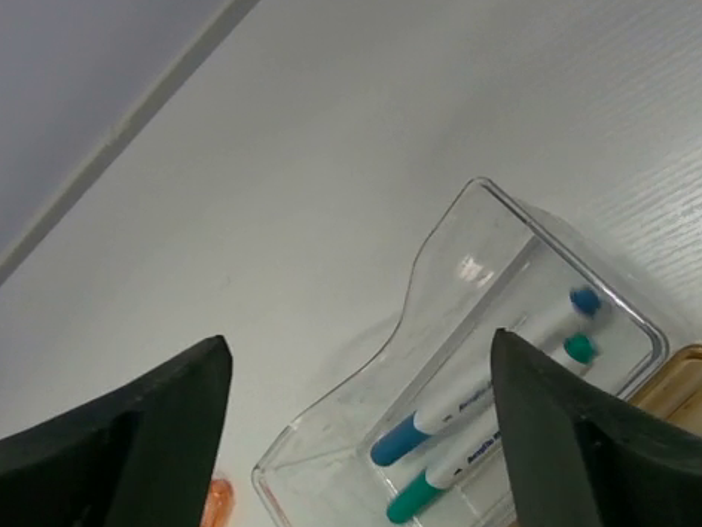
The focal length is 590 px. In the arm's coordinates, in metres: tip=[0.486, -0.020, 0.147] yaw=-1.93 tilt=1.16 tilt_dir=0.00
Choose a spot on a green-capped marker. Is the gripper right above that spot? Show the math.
Green-capped marker: pixel (461, 457)
Going straight down, the gripper lands at: (548, 351)
Offset right in the picture ≈ -0.038 m
Offset up in the picture ≈ -0.044 m
Picture right, in the arm's axes = (cos(yaw), sin(yaw)) = (cos(-1.93), sin(-1.93)) = (-0.352, -0.936)
Picture up, in the arm's axes = (-sin(yaw), cos(yaw)) = (0.936, -0.352)
Move = offset right · picture right + offset up · picture up = -0.038 · (-0.352, -0.936) + (-0.044) · (0.936, -0.352) = (-0.028, 0.051) m
New position = tip + move = (0.486, -0.020) + (-0.028, 0.051) = (0.458, 0.031) m
Length of the move = √((-0.028)² + 0.051²) = 0.058 m
Lined up (within 0.02 m)? 0.058 ≥ 0.02, so no
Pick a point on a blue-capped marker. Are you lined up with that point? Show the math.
Blue-capped marker: pixel (475, 398)
Going straight down, the gripper lands at: (548, 351)
Offset right in the picture ≈ -0.032 m
Offset up in the picture ≈ -0.020 m
Picture right, in the arm's axes = (cos(yaw), sin(yaw)) = (cos(-1.93), sin(-1.93)) = (-0.352, -0.936)
Picture up, in the arm's axes = (-sin(yaw), cos(yaw)) = (0.936, -0.352)
Move = offset right · picture right + offset up · picture up = -0.032 · (-0.352, -0.936) + (-0.020) · (0.936, -0.352) = (-0.007, 0.037) m
New position = tip + move = (0.486, -0.020) + (-0.007, 0.037) = (0.479, 0.017) m
Length of the move = √((-0.007)² + 0.037²) = 0.038 m
Lined up (within 0.02 m)? 0.038 ≥ 0.02, so no
